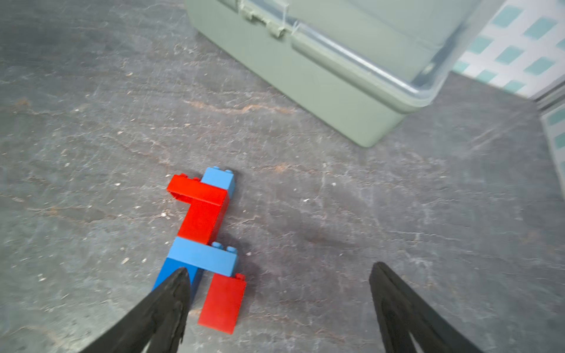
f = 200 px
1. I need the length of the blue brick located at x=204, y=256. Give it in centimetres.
around 6 centimetres
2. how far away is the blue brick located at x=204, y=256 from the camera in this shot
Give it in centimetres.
around 19 centimetres
